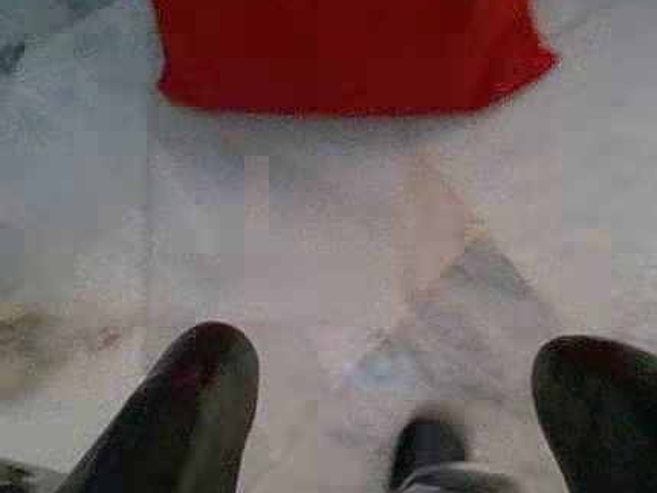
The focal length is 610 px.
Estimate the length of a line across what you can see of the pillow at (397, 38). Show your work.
Real size ≈ 35.7 cm
Edge pixels: (159, 38), (541, 38)
Size in pixels = 541 - 159 = 382 px
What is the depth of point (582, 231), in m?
0.58
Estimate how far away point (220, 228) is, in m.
0.64
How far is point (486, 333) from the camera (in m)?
0.60
